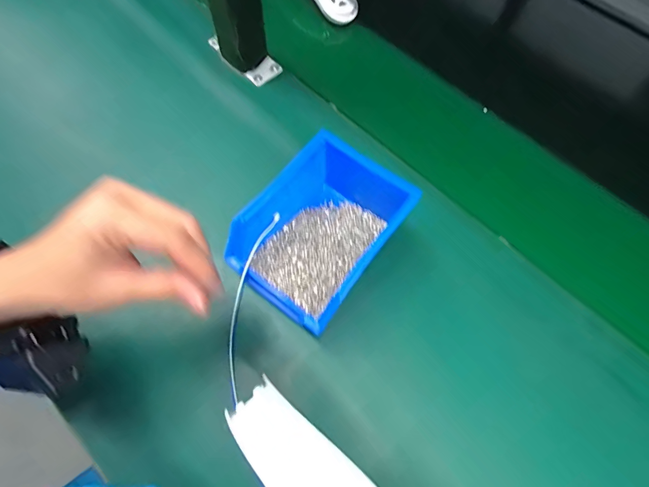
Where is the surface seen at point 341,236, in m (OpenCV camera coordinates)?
(0.017, -0.007, 0.367)

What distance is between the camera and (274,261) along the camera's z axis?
346mm

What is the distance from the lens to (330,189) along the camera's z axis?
0.393 m

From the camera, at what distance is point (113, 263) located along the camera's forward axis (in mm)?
195

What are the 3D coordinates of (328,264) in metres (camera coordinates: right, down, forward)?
(0.004, 0.019, 0.351)

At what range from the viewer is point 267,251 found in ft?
1.148

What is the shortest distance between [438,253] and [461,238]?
0.089ft

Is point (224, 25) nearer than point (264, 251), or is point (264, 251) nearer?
point (264, 251)

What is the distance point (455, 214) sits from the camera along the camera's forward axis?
0.372m

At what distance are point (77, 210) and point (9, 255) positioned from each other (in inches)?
2.32

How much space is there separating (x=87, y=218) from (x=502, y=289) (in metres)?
0.338

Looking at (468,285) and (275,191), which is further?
(468,285)

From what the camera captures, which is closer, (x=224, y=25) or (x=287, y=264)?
(x=287, y=264)

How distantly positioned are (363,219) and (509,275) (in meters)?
0.149

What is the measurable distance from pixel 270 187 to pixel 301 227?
0.065 meters

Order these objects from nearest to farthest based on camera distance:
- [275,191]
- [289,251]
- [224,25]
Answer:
[275,191] → [289,251] → [224,25]

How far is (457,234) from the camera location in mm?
371

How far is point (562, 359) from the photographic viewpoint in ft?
1.119

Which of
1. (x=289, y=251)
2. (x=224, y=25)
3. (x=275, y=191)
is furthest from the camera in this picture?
(x=224, y=25)

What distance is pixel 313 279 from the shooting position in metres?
0.341

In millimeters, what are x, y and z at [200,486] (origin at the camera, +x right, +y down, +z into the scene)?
(-106, 207, 323)

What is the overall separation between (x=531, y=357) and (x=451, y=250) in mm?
119

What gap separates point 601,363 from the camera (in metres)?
0.337
